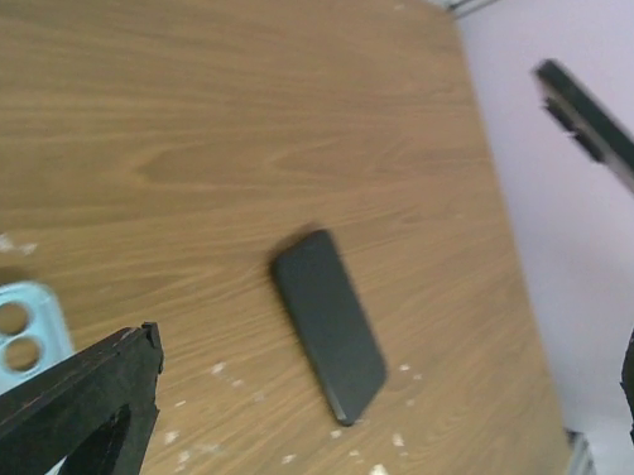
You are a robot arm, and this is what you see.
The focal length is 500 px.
**What forward distance along the gripper's axis separates the fingertips from the black phone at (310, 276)?**
Approximately 24.1 centimetres.

**Is the black phone leftward or rightward of the gripper?**
Left.

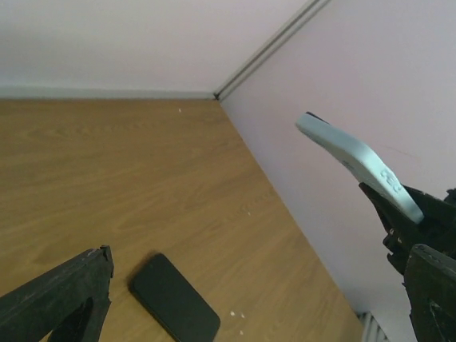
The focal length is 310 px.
**What forward distance along the gripper's axis separates the fingertips from the black phone?**
Approximately 23.6 centimetres.

**Is the black phone leftward or rightward of the gripper?**
Left.

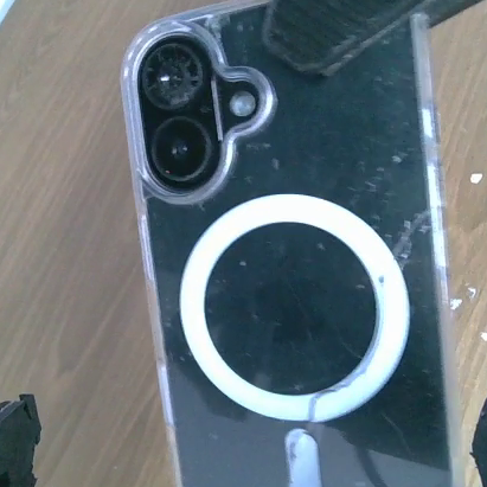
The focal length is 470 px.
**What forward distance along the gripper's axis separates the fingertips from the phone?**
Approximately 3.7 centimetres.

